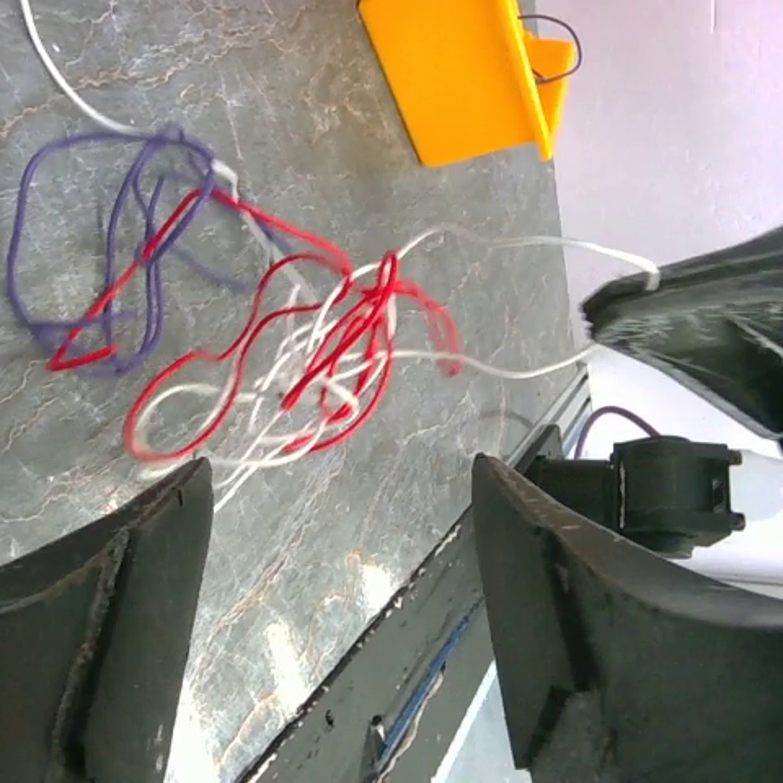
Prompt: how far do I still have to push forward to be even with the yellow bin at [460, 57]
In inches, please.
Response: About 10.6 in along the axis.

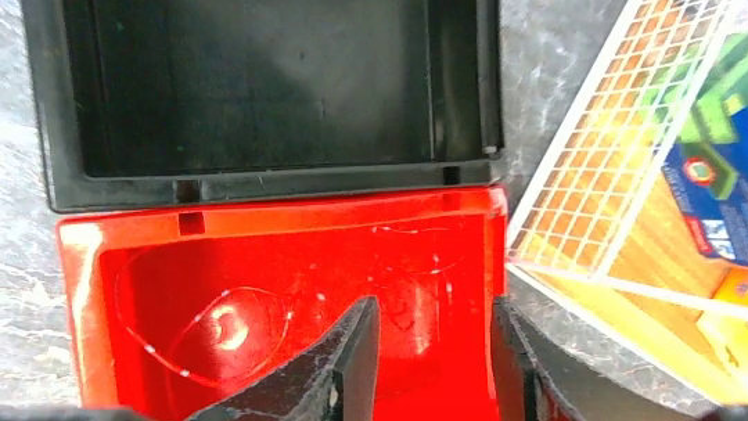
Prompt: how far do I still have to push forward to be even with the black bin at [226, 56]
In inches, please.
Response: About 5.0 in along the axis.

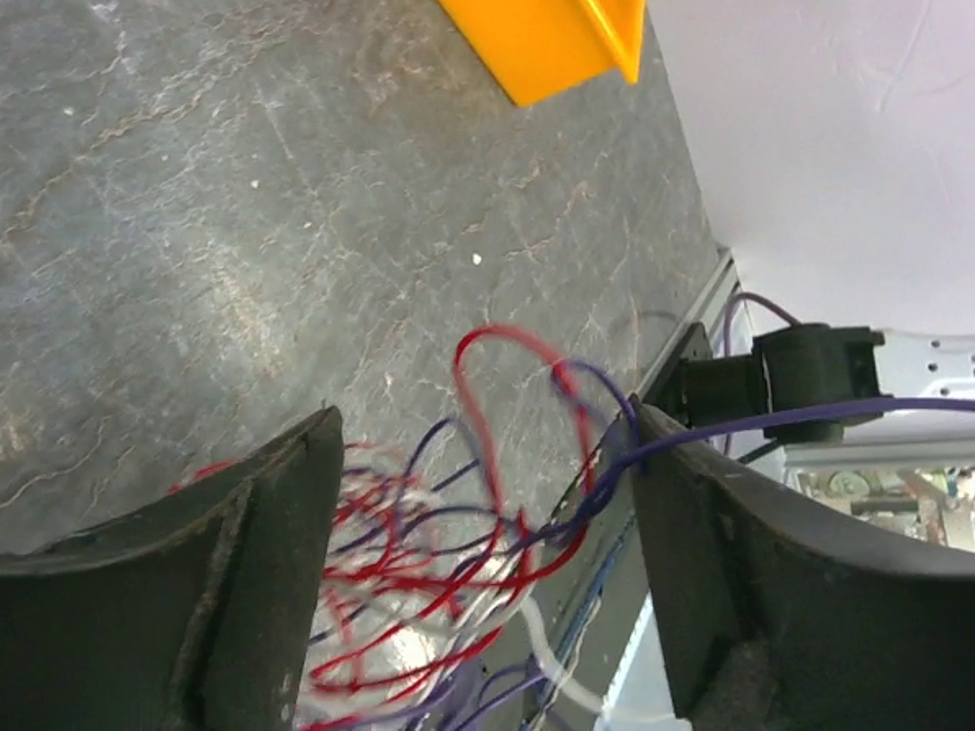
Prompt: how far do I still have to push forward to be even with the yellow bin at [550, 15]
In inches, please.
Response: About 10.7 in along the axis.

